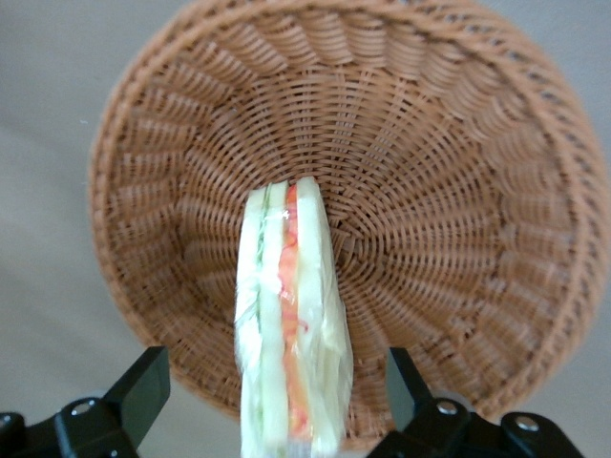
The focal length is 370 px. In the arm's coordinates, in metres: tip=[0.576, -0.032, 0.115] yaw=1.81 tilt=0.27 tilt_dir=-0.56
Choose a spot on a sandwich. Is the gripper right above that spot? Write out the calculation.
Sandwich: pixel (293, 316)
Going straight down, the gripper lands at: (293, 320)
Gap right in the picture ≈ -0.001 m
Gap up in the picture ≈ 0.000 m
Picture right, in the arm's axes = (cos(yaw), sin(yaw)) = (cos(1.81), sin(1.81)) = (-0.237, 0.972)
Picture up, in the arm's axes = (-sin(yaw), cos(yaw)) = (-0.972, -0.237)
Move = gap right × picture right + gap up × picture up = -0.001 × (-0.237, 0.972) + 0.000 × (-0.972, -0.237) = (0.000, -0.001) m
New position = tip + move = (0.576, -0.032) + (0.000, -0.001) = (0.576, -0.033) m
Distance to move = √(0.000² + (-0.001)²) = 0.001 m
Lined up (within 0.02 m)? 0.001 < 0.02, so yes
